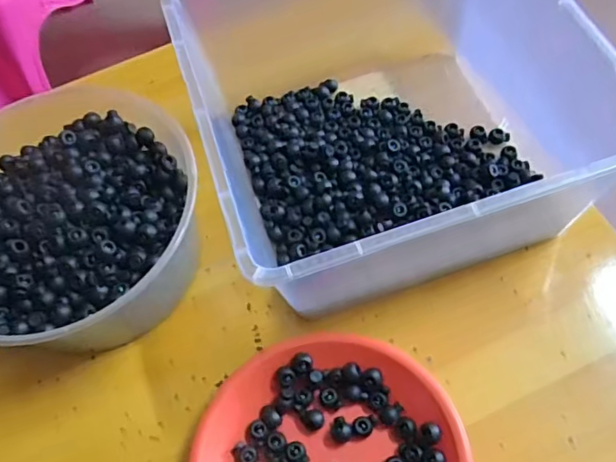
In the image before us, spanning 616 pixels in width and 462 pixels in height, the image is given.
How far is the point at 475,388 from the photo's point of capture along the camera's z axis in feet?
1.374

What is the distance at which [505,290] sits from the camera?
1.502 feet

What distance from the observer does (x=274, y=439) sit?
16.01 inches

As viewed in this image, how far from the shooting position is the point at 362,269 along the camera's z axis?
43.1 centimetres

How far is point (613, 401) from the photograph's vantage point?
40.0 cm

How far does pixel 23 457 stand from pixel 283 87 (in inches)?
16.42

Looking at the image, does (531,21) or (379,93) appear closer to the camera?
(531,21)

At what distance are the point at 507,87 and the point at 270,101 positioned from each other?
0.764ft

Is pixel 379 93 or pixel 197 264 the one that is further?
pixel 379 93

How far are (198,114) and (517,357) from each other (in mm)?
309

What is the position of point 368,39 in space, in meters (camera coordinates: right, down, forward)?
(0.065, -0.201, 0.586)

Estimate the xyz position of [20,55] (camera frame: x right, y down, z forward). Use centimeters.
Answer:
(-45.7, -27.9, 90.3)

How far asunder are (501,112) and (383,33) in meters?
0.151

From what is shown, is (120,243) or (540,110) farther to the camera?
(540,110)

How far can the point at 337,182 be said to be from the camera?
497mm

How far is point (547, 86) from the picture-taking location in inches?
18.27

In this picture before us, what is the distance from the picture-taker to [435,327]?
0.448 metres

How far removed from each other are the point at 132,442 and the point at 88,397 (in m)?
0.058

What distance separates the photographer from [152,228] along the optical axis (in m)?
0.434

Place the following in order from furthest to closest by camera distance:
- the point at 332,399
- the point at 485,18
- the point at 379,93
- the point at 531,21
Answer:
the point at 379,93
the point at 485,18
the point at 531,21
the point at 332,399

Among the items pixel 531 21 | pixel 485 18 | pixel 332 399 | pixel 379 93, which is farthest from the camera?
pixel 379 93

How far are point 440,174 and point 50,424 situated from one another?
39.7 cm

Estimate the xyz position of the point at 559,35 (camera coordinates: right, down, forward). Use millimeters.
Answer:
(198, -153, 432)
